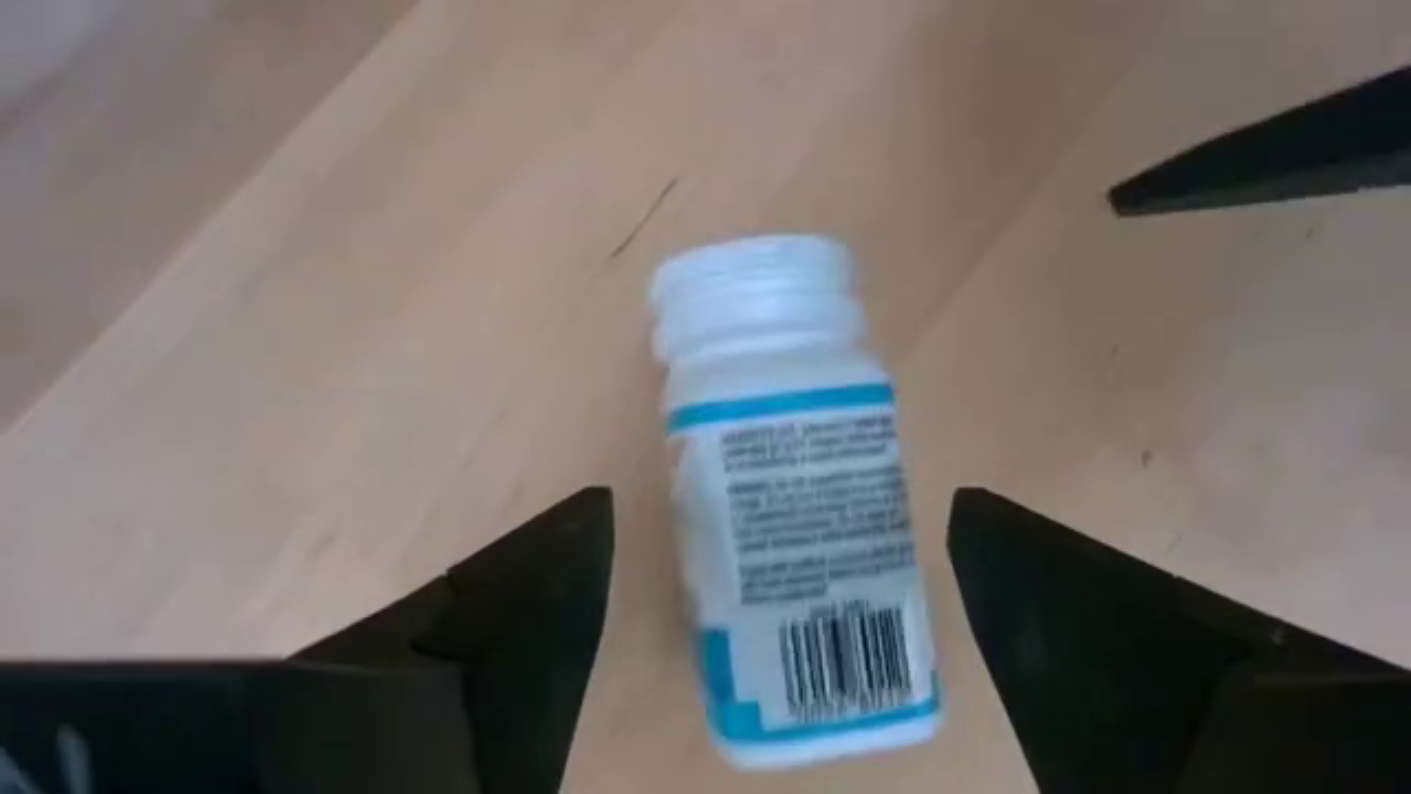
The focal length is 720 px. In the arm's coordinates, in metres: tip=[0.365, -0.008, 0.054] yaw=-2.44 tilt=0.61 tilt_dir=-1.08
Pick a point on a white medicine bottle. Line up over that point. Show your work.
White medicine bottle: at (794, 530)
Spot straight below the gripper: (777, 528)
Offset right in the image: about 0.002 m
Offset up in the image: about -0.001 m
Image right, in the arm's axes = (cos(yaw), sin(yaw)) = (cos(-2.44), sin(-2.44)) = (-0.764, -0.645)
Image up, in the arm's axes = (-sin(yaw), cos(yaw)) = (0.645, -0.764)
Move = offset right * image right + offset up * image up = 0.002 * (-0.764, -0.645) + (-0.001) * (0.645, -0.764) = (-0.002, -0.001) m
New position = tip + move = (0.365, -0.008) + (-0.002, -0.001) = (0.363, -0.009) m
Length of the move = sqrt((-0.002)^2 + (-0.001)^2) = 0.002 m
Lined up before the move (within 0.02 m)? 0.002 < 0.02, so yes
